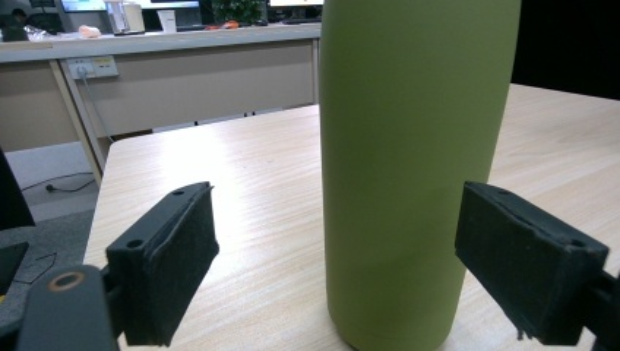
point [341, 261] camera depth: 145 mm
true distance point [222, 151] to point [527, 227]: 399 mm
est. distance point [113, 299] to point [341, 261]: 100 mm
point [436, 149] depth: 106 mm
depth gap point [222, 151] vs point [113, 299]: 366 mm
depth at point [538, 98]: 614 mm
distance camera to point [416, 325]: 147 mm
point [527, 227] depth (from camera): 66 mm
